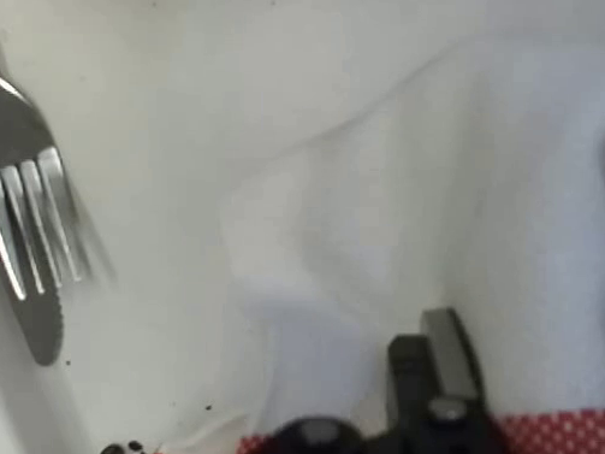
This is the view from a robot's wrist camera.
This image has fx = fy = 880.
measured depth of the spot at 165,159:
28.5 cm
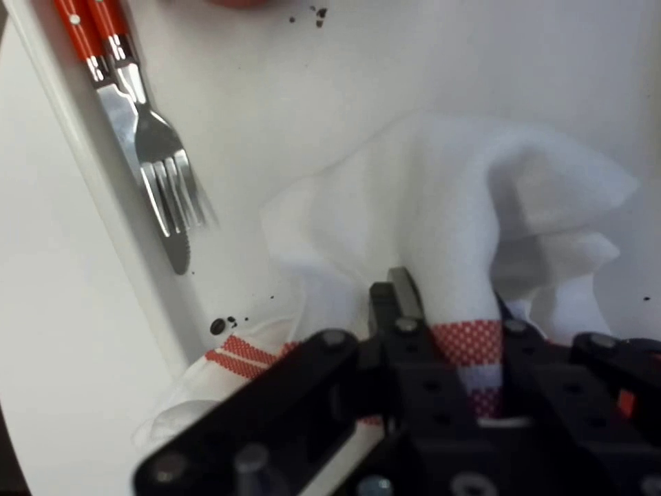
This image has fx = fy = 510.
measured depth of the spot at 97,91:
27.6 cm
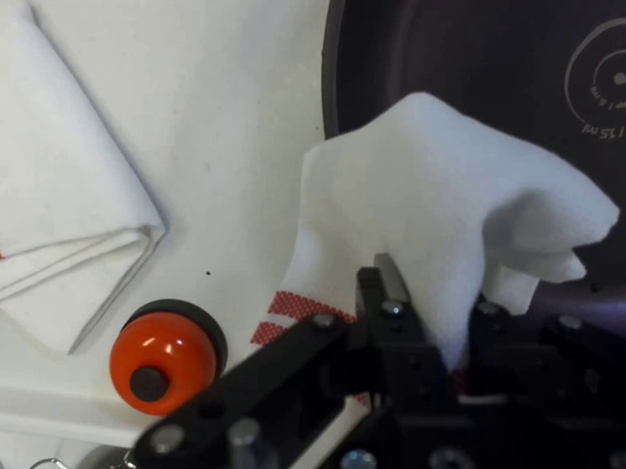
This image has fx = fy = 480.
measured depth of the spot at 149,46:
27.7 cm
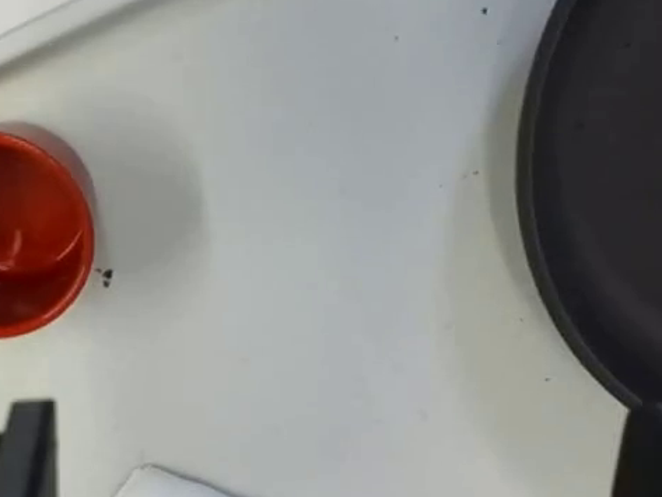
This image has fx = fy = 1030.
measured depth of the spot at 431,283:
53.5 cm
